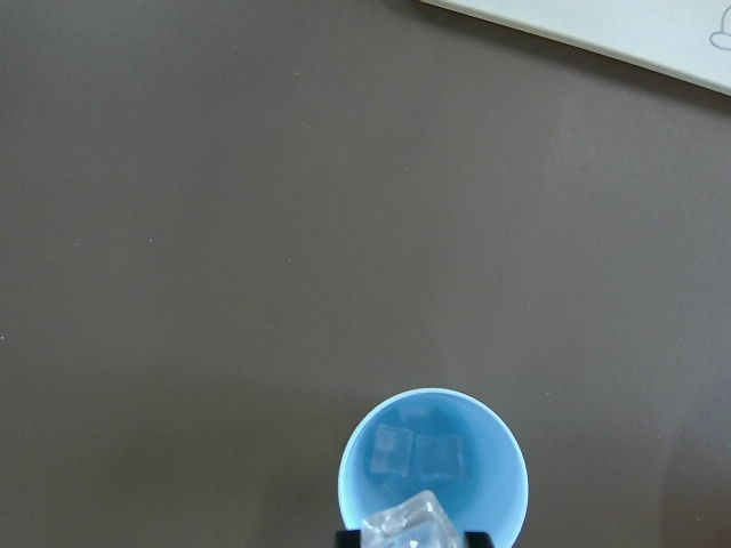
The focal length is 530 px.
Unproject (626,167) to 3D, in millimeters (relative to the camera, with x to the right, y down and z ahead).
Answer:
(160, -65, 324)

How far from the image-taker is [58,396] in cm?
30.1

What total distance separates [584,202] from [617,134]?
0.050 metres

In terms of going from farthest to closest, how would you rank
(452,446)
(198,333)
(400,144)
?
(400,144)
(198,333)
(452,446)

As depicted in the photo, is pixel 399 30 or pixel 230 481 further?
pixel 399 30

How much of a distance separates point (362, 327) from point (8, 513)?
0.221 metres

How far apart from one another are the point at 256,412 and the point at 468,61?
253 millimetres

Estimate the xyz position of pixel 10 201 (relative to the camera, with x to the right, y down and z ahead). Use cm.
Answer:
(-21.8, -4.3, 32.2)

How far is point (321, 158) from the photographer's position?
12.83 inches

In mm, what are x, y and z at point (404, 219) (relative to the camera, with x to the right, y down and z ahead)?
(23, -32, 319)

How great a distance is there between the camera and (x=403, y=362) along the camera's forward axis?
0.996 feet

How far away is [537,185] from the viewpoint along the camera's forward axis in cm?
32.2

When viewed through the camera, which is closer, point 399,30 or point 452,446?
point 452,446

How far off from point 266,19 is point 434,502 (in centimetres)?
30.8

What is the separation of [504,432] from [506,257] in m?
0.125

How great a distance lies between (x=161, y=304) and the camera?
310mm

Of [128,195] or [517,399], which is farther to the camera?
[128,195]

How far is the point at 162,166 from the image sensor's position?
0.325 meters

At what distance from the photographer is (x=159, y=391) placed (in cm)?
30.1

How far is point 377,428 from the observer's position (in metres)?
0.289

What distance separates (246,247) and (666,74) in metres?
0.284

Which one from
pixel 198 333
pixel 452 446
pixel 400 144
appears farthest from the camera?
pixel 400 144

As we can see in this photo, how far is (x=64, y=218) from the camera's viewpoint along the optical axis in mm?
320
